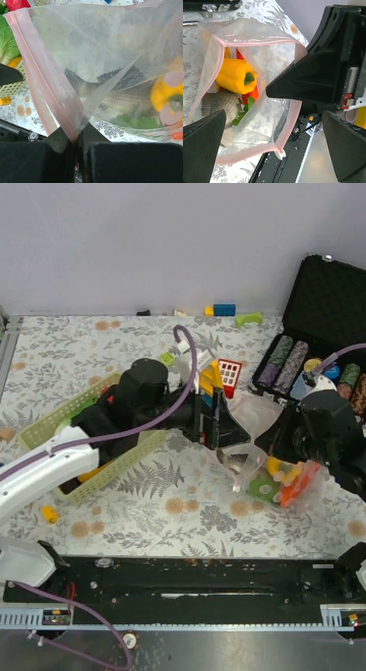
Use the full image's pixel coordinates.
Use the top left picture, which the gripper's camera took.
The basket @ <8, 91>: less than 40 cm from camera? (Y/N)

N

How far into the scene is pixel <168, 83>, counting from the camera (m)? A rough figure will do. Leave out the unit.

0.24

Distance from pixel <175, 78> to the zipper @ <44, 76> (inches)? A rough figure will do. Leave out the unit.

8

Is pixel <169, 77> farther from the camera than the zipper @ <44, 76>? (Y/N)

Y

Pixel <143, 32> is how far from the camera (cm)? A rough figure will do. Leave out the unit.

29

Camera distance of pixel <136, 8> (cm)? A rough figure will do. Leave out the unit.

31

